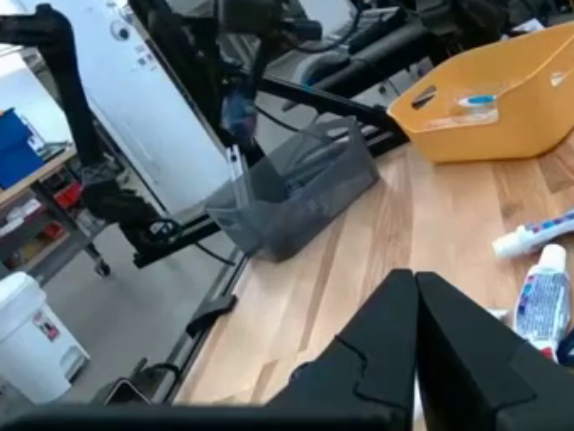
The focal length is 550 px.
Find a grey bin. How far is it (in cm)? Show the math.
Pixel: (272, 206)
Opposite edges: (232, 238), (363, 145)
Size in the image = sqrt((363 - 232)^2 + (238 - 145)^2) = 161 px
Real size ≈ 19.7 cm
Distance = focal length * real size / size in the image = 550 * 19.7 / 161 = 67.3 cm
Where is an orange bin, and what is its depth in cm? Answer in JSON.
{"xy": [500, 102], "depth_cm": 49.8}
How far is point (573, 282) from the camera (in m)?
0.36
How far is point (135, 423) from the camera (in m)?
0.03
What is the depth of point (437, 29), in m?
0.71
